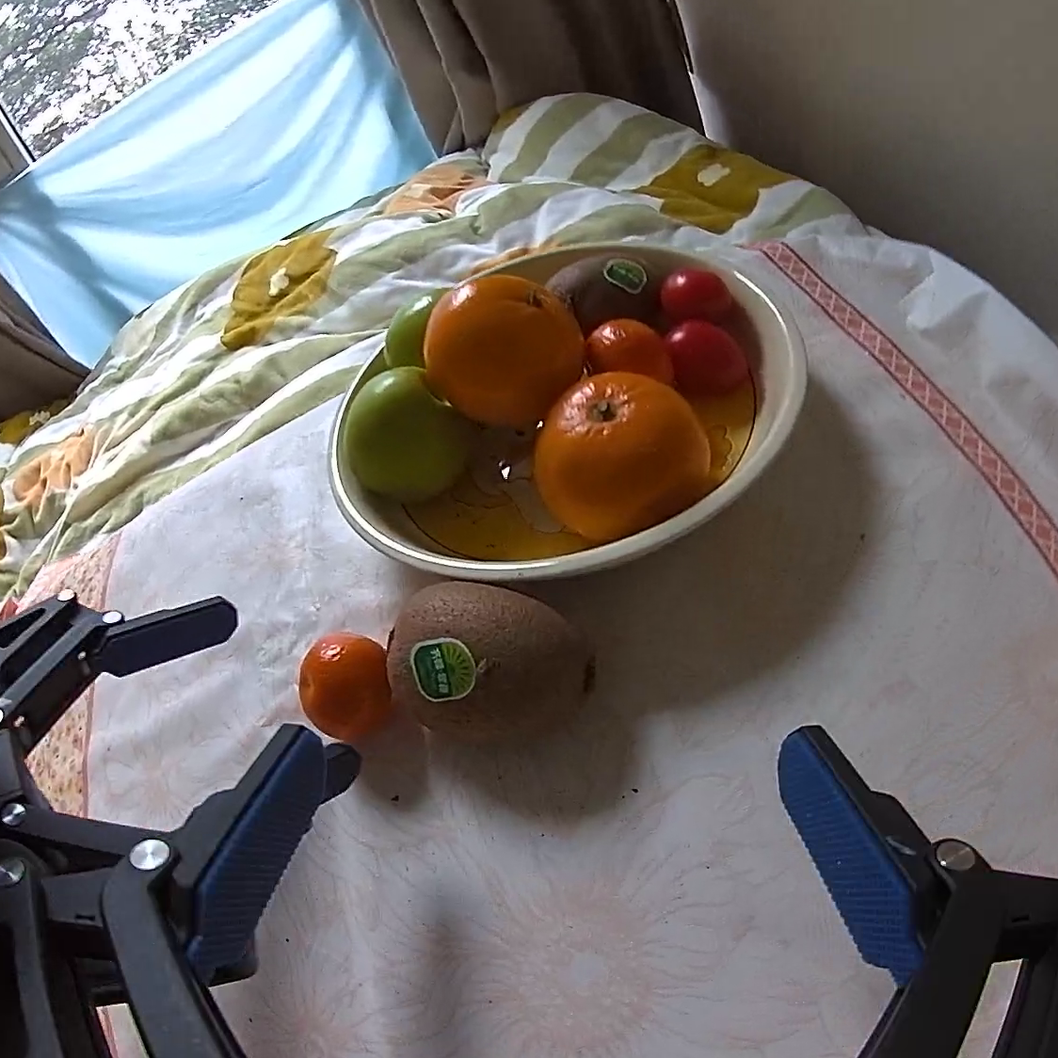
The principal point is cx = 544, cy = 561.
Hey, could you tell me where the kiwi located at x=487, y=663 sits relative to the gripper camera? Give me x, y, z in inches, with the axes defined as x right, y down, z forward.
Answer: [-0.7, 1.0, 6.2]
